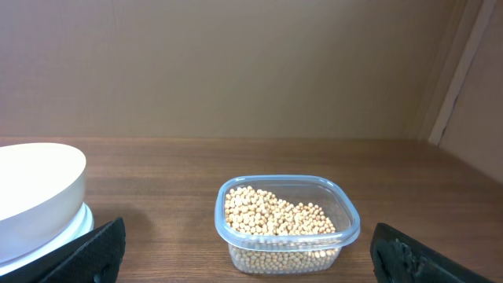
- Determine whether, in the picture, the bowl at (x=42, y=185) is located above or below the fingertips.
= above
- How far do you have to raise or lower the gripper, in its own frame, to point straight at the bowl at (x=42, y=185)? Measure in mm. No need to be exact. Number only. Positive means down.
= 124
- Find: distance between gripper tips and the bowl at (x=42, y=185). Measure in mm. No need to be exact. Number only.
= 371
